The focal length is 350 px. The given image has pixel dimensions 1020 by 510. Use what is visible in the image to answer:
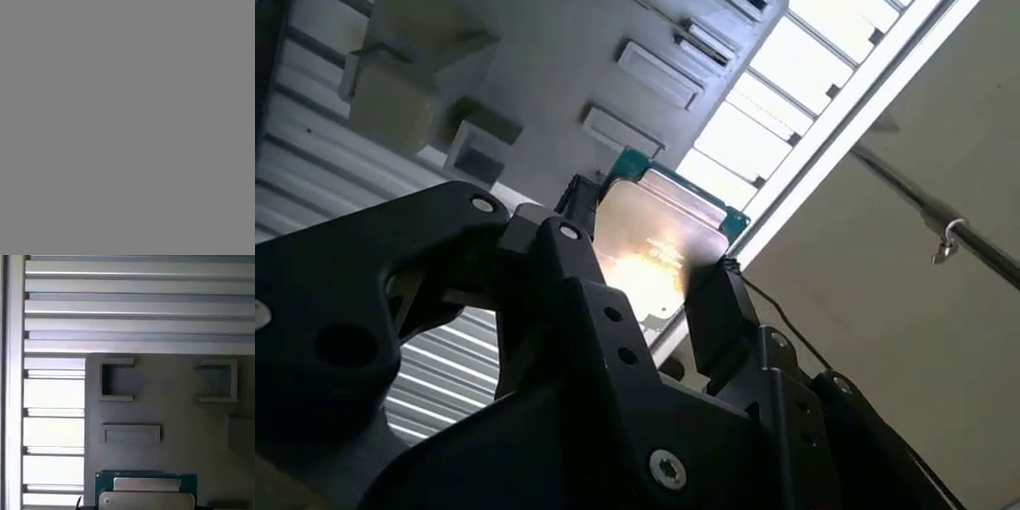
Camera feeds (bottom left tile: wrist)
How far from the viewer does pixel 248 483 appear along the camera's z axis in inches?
13.81

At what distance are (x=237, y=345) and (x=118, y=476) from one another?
249 millimetres

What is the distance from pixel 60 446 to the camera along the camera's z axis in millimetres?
357

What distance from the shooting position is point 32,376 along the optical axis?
361 mm

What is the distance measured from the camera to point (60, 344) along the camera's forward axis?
1.186ft

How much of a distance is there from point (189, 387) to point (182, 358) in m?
0.030

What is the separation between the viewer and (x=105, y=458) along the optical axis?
0.348 m

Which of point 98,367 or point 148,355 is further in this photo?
point 148,355

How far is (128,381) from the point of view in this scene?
0.354 metres

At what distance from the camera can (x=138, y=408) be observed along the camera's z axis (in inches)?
13.87

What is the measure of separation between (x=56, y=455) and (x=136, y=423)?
0.293ft

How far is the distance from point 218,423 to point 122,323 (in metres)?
0.140

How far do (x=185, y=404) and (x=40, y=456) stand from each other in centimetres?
15.7

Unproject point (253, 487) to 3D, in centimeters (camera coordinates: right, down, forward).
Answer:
(12.8, 10.7, 35.1)

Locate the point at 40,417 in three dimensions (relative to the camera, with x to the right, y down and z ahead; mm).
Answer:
(-90, 36, 359)

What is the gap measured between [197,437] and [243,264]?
181 mm

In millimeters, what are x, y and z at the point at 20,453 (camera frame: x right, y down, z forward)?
(-111, 74, 355)

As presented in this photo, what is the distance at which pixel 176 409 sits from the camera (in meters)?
0.353

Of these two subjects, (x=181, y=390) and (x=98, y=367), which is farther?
(x=181, y=390)

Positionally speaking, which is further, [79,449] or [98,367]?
[79,449]

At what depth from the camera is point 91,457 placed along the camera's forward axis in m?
0.348
